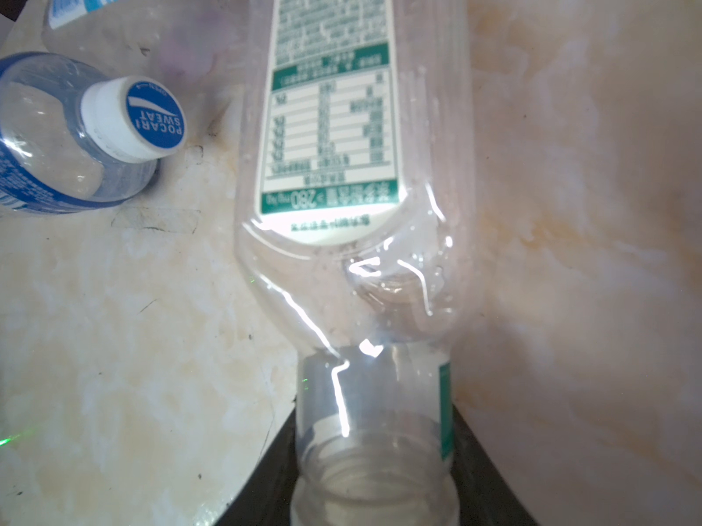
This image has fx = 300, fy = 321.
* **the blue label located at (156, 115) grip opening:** 2.1 cm.
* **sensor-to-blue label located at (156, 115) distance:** 12.7 cm.
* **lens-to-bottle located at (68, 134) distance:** 12.6 cm.
